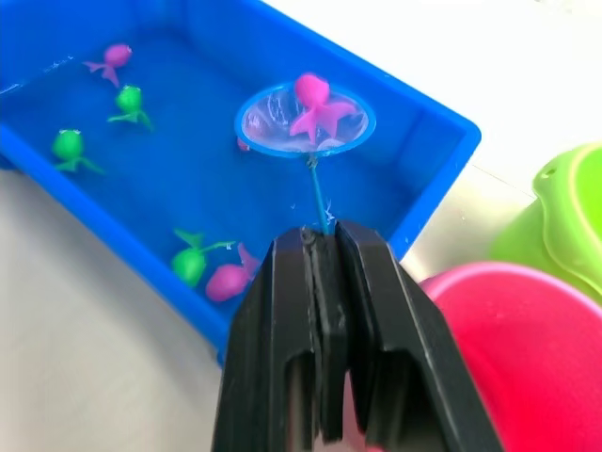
The z-distance from the camera to the spot at pixel (367,201) is 26 centimeters.
The Euclidean distance from the spot at pixel (367,201) to the spot at pixel (514,268) measures 12 centimeters.
Comparing the spot at pixel (422,112) and the spot at pixel (87,208), the more distant object is the spot at pixel (422,112).
The actual distance between the spot at pixel (117,118) and the spot at pixel (87,208) is close to 12 centimeters.
Between the spot at pixel (514,268) and the spot at pixel (117,118), the object deeper in the scene is the spot at pixel (117,118).
The range from the camera to the spot at pixel (578,340) is 16 centimeters.
